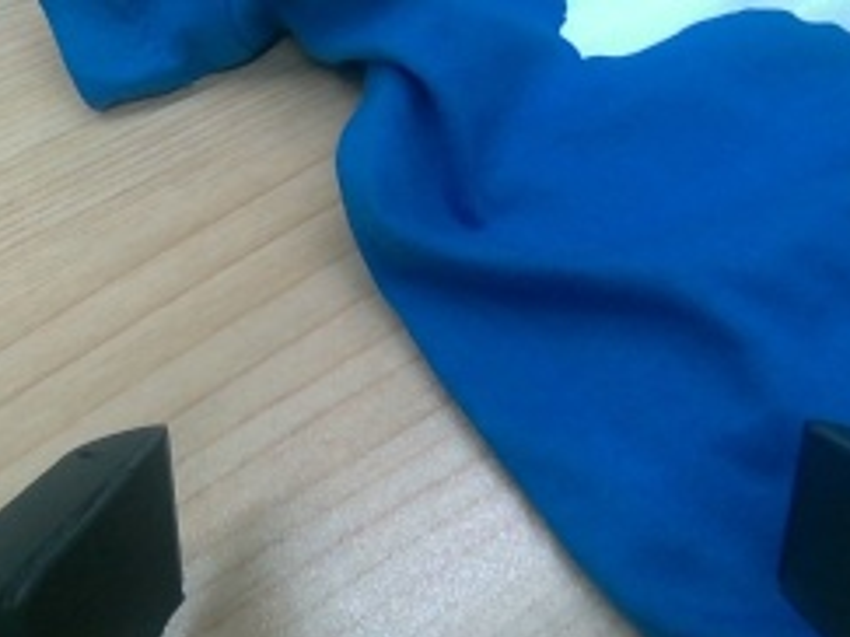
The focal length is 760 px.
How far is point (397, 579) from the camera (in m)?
0.107
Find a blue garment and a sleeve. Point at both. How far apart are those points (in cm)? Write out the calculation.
Blue garment: pixel (771, 222), depth ≈ 10.5 cm
Sleeve: pixel (138, 43), depth ≈ 14.4 cm
Difference in the image plane ≈ 11.1 cm
Depth difference = 14.4 − 10.5 = 3.9 cm
Total distance = √(difference in the image plane² + depth difference²) = √(11.1² + 3.9²) = 11.8 cm
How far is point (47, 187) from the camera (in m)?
0.144
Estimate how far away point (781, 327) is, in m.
0.099
